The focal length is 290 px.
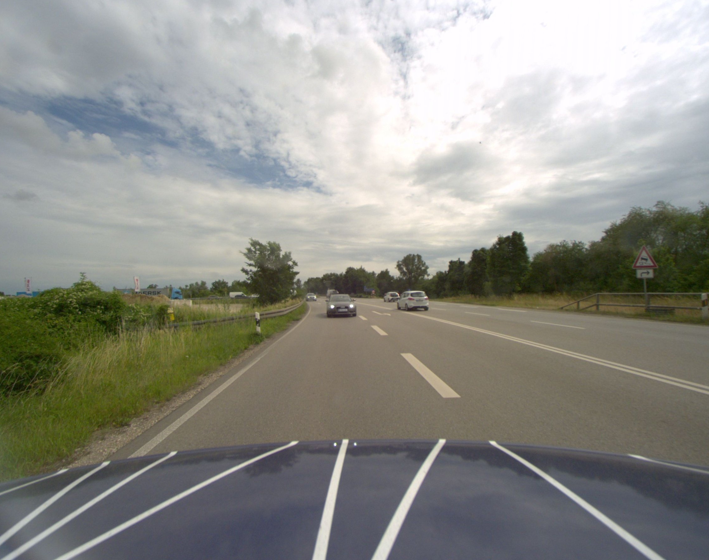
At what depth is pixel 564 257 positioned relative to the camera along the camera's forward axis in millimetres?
40438

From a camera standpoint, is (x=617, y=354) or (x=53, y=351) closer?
(x=53, y=351)

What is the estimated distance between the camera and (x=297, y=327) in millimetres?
13793

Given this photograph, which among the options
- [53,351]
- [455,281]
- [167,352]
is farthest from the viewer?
[455,281]

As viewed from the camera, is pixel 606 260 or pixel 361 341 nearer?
pixel 361 341

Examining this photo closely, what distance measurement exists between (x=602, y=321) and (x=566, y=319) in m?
1.31

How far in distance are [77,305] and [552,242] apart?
47.2m

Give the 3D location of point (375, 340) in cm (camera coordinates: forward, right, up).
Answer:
(957, 68, -206)

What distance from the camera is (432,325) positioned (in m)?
13.2

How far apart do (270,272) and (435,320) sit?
19236mm

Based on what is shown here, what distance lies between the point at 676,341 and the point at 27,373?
15369mm

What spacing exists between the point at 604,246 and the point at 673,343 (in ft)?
99.4

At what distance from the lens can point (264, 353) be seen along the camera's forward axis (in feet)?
26.3

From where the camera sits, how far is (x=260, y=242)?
3042cm

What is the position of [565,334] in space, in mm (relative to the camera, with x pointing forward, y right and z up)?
(10142, 7349, -1908)

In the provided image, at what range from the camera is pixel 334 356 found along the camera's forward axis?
7.42 metres

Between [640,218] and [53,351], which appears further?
[640,218]

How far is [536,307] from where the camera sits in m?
22.0

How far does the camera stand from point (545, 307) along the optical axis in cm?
2365

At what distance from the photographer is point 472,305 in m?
29.3

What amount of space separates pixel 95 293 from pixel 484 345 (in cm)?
1480

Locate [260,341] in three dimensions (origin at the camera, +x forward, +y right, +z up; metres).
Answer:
(9.01, -3.02, -1.99)

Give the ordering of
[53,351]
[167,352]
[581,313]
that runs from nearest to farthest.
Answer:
[53,351]
[167,352]
[581,313]
